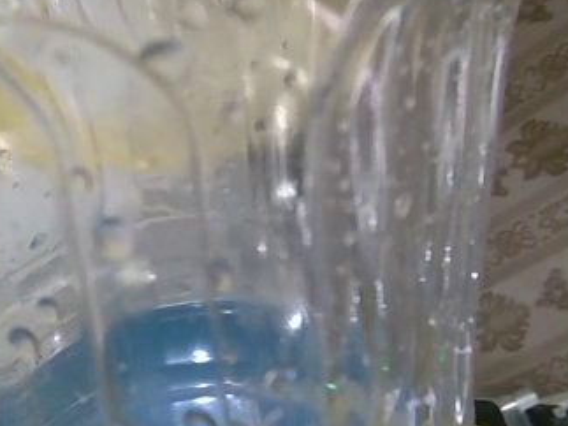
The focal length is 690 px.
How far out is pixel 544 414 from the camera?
1.212 feet

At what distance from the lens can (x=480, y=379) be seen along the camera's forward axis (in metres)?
0.791

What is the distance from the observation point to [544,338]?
2.491ft

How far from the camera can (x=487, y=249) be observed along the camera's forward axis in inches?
31.41
